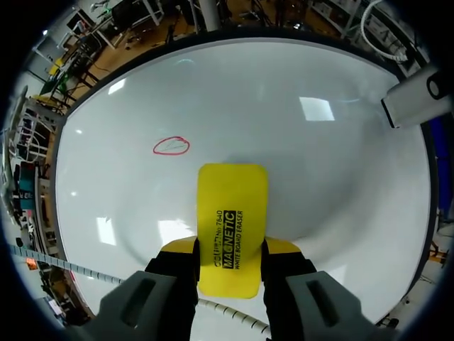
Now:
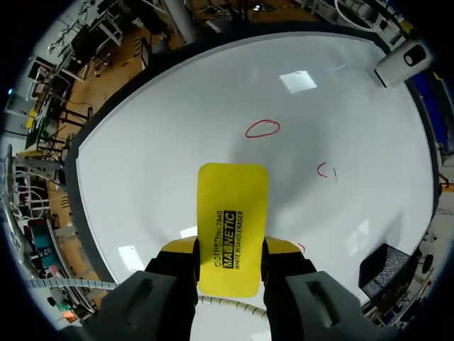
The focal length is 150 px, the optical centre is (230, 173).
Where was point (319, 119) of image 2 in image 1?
[249, 149]
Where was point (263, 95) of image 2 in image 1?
[189, 106]
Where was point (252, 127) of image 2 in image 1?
[161, 142]
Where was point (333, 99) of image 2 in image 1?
[291, 124]
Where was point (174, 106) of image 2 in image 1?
[121, 105]
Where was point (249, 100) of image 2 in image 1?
[172, 111]
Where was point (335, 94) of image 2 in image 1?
[298, 118]
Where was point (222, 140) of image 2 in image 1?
[135, 149]
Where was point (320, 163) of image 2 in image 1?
hidden
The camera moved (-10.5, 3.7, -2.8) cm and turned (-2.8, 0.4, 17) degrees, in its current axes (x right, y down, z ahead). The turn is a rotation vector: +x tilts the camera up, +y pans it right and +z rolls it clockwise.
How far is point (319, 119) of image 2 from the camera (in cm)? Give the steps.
Match in image 1: (249, 149)
Lens distortion: too large to triangulate
Depth ~ 15.7 cm
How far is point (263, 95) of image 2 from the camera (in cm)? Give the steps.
Match in image 1: (189, 106)
Lens distortion: too large to triangulate
Depth ~ 16.6 cm
